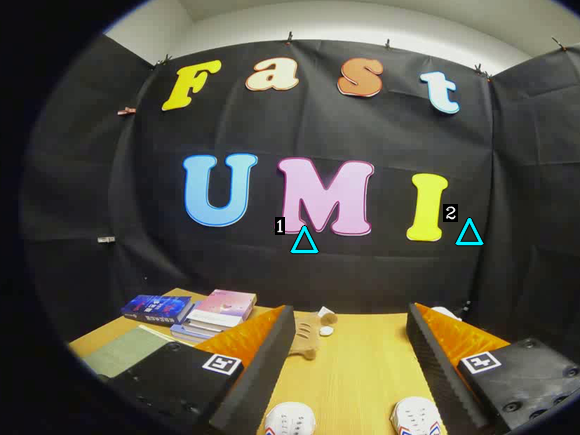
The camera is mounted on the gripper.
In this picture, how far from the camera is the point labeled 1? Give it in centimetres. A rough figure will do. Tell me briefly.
About 86 cm.
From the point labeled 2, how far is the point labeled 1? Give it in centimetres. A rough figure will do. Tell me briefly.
Around 72 cm, point to point.
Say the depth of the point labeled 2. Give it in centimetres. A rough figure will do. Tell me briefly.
About 77 cm.
